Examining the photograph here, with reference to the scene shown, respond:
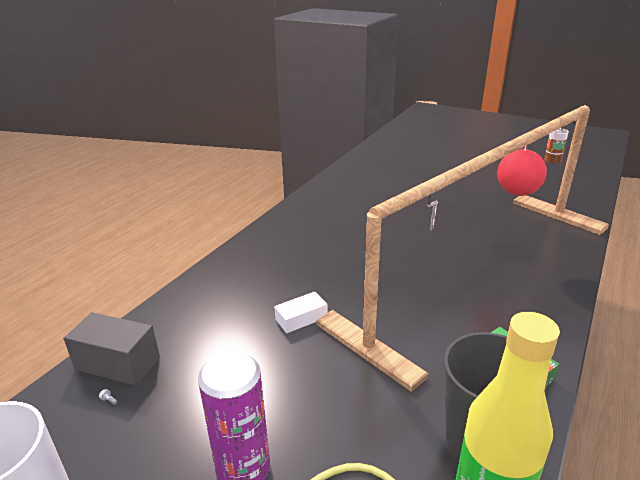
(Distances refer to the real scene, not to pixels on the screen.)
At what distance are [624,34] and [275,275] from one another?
7.469 ft

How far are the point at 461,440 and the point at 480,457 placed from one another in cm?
11.3

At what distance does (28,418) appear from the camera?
46.9 centimetres

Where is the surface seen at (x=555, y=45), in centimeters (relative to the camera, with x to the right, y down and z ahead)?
(107.4, -88.7, 239.0)

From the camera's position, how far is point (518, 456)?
0.36 meters

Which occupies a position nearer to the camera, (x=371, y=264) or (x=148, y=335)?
(x=371, y=264)

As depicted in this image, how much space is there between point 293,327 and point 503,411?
359 millimetres

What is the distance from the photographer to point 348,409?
0.58m

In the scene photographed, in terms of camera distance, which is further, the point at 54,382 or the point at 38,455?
the point at 54,382

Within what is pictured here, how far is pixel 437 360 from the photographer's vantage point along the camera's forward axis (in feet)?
2.09

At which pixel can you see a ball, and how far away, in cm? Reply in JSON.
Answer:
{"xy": [522, 172], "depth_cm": 72.8}

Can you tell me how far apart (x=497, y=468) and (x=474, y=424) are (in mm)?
33

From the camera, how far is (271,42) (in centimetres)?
267.8

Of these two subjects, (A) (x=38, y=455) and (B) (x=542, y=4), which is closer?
(A) (x=38, y=455)

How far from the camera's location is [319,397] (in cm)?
59.1

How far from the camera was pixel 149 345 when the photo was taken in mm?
623

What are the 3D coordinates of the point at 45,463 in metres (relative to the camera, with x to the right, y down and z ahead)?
(-0.229, 0.187, 0.437)

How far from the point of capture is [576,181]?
1060mm

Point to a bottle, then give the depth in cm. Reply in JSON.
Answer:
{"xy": [513, 408], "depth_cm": 35.9}
